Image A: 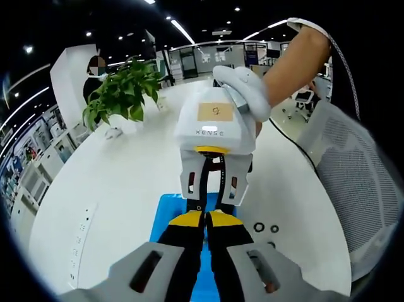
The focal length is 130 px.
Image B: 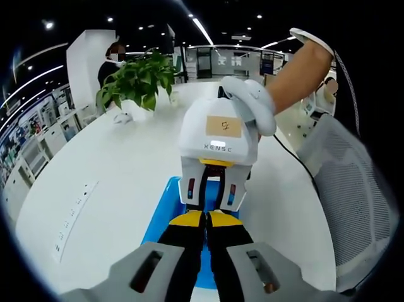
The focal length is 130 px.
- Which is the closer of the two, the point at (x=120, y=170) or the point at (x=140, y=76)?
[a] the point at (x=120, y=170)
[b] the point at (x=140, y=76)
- [a] the point at (x=120, y=170)
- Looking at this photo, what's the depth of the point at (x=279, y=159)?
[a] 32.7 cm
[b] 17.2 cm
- [a] 32.7 cm
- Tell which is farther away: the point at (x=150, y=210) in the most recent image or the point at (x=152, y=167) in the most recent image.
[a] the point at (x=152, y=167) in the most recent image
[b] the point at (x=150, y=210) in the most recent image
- [a] the point at (x=152, y=167) in the most recent image
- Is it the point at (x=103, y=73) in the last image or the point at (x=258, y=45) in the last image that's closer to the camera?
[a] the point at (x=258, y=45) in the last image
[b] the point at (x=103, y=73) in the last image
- [b] the point at (x=103, y=73) in the last image
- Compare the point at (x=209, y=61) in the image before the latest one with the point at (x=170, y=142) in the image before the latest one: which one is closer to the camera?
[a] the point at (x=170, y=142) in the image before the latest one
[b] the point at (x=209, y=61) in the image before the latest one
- [a] the point at (x=170, y=142) in the image before the latest one
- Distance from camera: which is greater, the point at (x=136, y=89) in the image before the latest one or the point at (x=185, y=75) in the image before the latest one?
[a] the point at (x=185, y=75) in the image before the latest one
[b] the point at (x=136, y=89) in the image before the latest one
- [a] the point at (x=185, y=75) in the image before the latest one
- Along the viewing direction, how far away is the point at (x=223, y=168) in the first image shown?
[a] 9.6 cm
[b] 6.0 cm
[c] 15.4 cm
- [c] 15.4 cm
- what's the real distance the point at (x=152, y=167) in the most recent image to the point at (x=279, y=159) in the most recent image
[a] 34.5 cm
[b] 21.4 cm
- [a] 34.5 cm
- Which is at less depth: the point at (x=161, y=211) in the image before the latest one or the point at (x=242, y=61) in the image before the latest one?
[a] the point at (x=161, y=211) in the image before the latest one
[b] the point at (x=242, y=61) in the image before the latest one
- [a] the point at (x=161, y=211) in the image before the latest one
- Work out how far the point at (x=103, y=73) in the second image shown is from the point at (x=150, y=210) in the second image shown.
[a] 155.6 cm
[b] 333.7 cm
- [a] 155.6 cm
